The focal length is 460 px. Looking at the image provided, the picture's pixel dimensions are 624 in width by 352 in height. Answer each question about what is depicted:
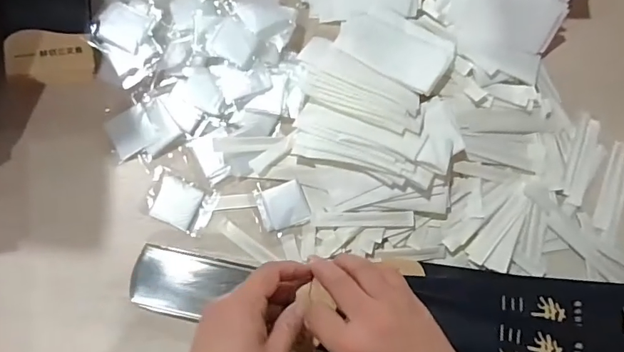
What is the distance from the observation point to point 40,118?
414mm

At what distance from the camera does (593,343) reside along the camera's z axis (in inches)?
15.12

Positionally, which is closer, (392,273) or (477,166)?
(392,273)

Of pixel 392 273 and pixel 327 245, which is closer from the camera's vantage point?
pixel 392 273

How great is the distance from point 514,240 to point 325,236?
0.562 ft

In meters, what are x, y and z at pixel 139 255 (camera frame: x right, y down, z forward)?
(-0.155, 0.071, 0.402)

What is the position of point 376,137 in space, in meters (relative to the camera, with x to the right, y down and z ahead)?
(0.056, -0.034, 0.407)

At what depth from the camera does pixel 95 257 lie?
0.398 metres

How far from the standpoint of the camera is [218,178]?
422 millimetres

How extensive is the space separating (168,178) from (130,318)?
128 mm

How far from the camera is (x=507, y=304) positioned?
0.392 metres

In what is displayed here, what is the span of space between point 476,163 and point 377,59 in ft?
0.444

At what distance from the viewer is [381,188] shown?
412 millimetres

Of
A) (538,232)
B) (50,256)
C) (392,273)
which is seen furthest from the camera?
(538,232)

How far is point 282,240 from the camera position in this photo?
1.361 ft

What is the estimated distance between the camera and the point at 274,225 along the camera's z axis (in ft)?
1.367

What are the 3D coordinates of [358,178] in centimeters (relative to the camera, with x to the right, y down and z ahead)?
(4.1, 0.3, 41.2)

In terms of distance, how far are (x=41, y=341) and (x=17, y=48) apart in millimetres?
256

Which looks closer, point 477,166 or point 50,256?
point 50,256

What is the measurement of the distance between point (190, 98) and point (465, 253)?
0.949 ft

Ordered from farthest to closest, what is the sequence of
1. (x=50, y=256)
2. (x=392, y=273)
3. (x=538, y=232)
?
(x=538, y=232) > (x=50, y=256) > (x=392, y=273)

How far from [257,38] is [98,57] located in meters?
0.147

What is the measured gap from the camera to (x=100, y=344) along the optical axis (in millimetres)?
383
